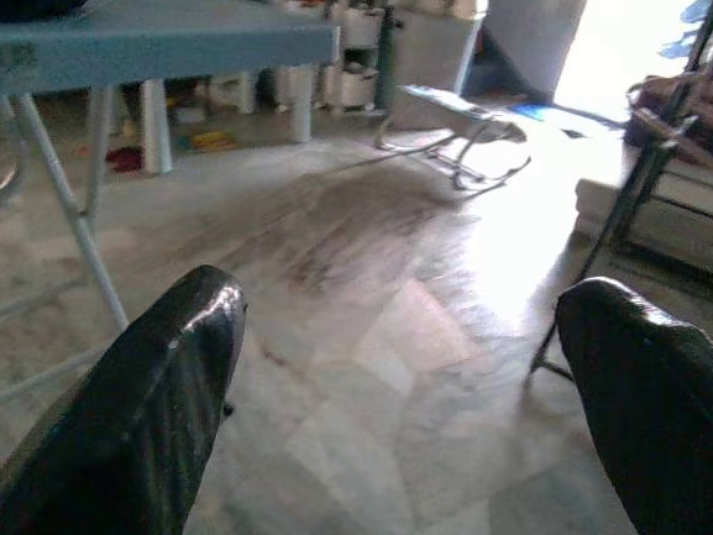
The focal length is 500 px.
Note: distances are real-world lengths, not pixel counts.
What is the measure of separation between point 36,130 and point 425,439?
830mm

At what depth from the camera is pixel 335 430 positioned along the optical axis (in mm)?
934

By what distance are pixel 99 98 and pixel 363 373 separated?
2.275ft

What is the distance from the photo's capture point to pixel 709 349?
6.9 cm

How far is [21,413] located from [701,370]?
106.5 centimetres

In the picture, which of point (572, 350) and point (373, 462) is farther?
point (373, 462)

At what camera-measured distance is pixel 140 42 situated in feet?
1.39

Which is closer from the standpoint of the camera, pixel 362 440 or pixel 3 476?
pixel 3 476

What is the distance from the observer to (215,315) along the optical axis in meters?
0.09

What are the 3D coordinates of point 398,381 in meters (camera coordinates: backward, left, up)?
(-1.053, -0.089, -0.240)

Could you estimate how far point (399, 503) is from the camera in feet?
2.75

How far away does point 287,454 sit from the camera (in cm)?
88.5

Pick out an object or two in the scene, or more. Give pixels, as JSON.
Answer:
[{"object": "white bouncer seat", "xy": [456, 117]}]

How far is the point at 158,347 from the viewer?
0.225 ft

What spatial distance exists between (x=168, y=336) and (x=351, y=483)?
34.01 inches

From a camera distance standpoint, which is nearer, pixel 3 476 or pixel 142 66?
pixel 3 476

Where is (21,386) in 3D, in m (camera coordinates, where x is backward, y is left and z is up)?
(-0.928, 0.615, -0.218)

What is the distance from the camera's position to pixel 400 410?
0.99 m
